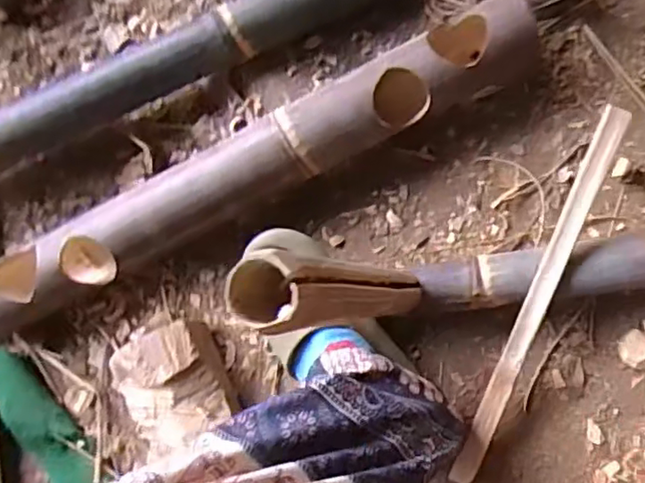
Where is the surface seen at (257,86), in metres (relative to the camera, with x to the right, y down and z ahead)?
(-0.068, -0.172, 0.709)

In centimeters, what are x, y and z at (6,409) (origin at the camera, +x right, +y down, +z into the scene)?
(-32.9, 18.1, 69.6)

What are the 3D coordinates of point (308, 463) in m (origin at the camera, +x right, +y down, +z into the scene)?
(-0.009, 0.166, 0.449)

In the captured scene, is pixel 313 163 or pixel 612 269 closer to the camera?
pixel 612 269

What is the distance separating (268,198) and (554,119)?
1.038ft

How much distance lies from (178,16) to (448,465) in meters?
0.60

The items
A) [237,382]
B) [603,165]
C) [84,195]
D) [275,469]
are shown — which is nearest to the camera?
[275,469]

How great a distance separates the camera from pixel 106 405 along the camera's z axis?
69.9 cm

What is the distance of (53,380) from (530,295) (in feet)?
1.74

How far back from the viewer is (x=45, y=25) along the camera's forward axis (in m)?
0.82

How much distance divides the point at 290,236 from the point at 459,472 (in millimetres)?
289

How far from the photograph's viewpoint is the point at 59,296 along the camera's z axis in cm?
71.9

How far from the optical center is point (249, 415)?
47.7 cm

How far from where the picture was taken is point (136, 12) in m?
0.79

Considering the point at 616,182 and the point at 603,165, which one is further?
the point at 616,182

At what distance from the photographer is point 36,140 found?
2.491 ft

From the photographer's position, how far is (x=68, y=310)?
2.399 feet

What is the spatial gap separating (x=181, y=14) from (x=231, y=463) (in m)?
0.55

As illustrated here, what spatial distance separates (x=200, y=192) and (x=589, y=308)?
0.40 meters

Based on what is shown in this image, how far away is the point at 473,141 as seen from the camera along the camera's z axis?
0.65 metres

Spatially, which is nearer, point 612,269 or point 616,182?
point 612,269

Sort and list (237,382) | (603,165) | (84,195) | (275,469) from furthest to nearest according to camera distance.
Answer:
(84,195), (237,382), (603,165), (275,469)

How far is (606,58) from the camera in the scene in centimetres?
62.0
